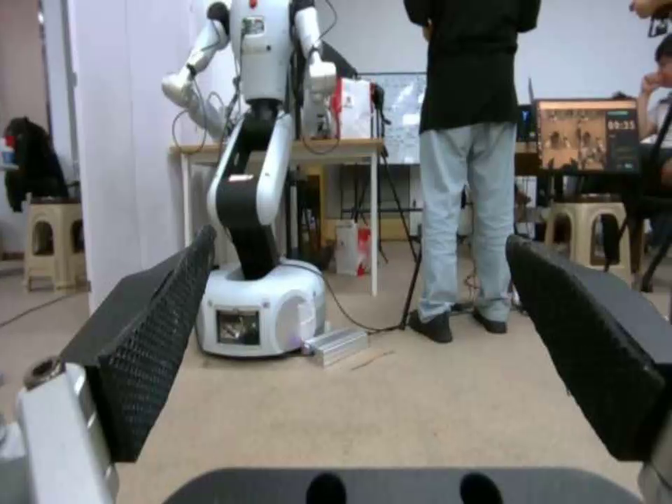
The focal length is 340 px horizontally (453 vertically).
**Question:** In this picture, how far from the camera is the spot at pixel [427, 249] in m? Reply in plain English.
**Answer:** It's about 1.32 meters away.

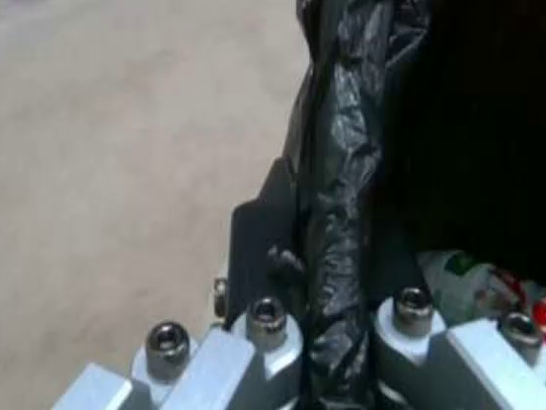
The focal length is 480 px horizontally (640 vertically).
**Question:** In this picture, how far from the camera is the spot at pixel [276, 27] in m? Reply in plain English.
**Answer:** It's about 0.84 meters away.

